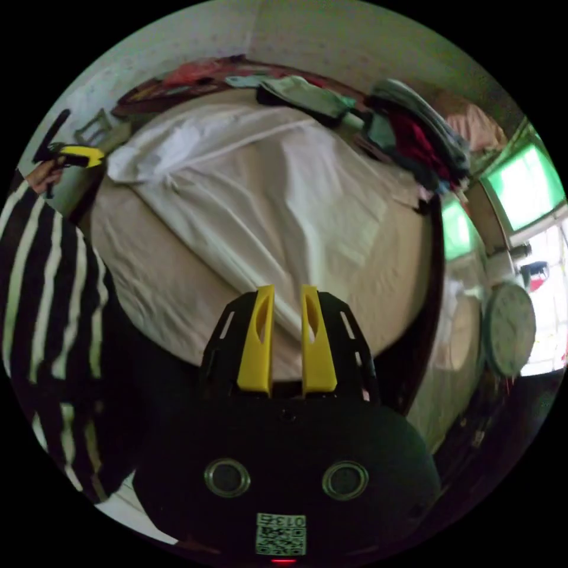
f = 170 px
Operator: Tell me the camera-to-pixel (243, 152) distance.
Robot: approx. 0.272 meters
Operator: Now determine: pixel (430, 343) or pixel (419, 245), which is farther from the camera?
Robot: pixel (419, 245)
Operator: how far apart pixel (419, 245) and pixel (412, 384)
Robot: approx. 0.317 meters
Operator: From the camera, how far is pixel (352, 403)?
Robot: approx. 0.047 meters
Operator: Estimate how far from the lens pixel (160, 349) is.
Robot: approx. 0.198 meters
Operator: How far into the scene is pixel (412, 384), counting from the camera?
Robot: approx. 0.223 meters
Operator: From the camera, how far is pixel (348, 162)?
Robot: approx. 0.334 meters
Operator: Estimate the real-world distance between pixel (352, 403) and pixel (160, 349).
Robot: approx. 0.263 meters
